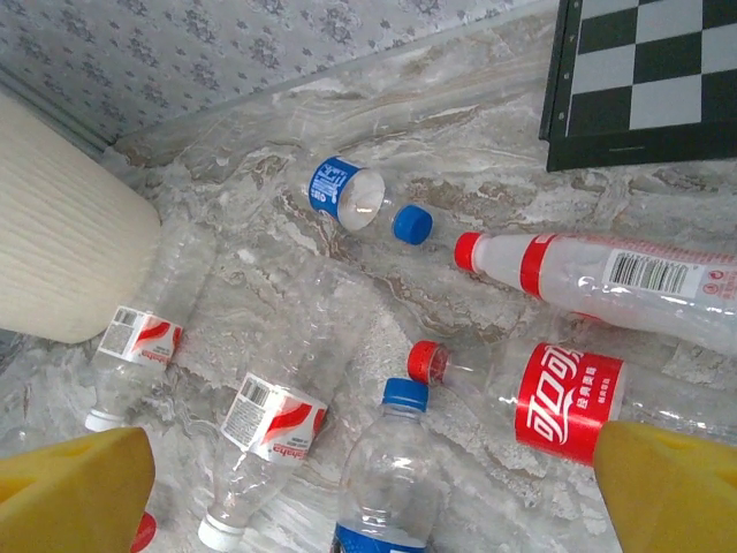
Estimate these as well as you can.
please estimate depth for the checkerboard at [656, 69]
12.3 inches.
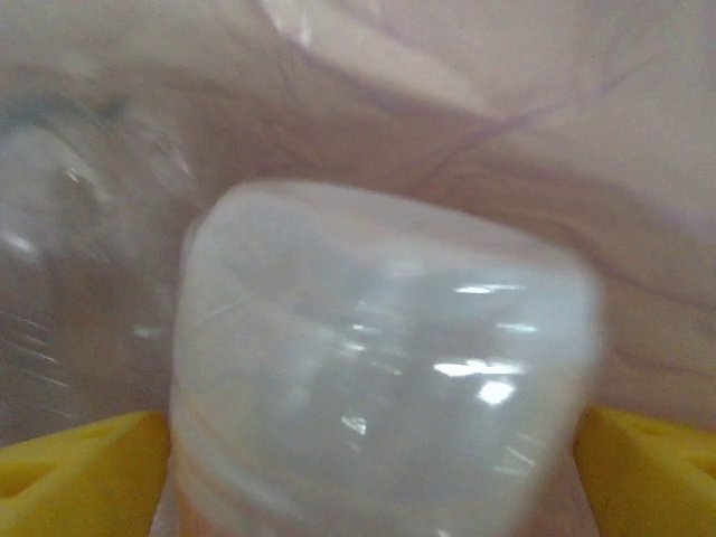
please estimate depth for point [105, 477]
2.9 inches.
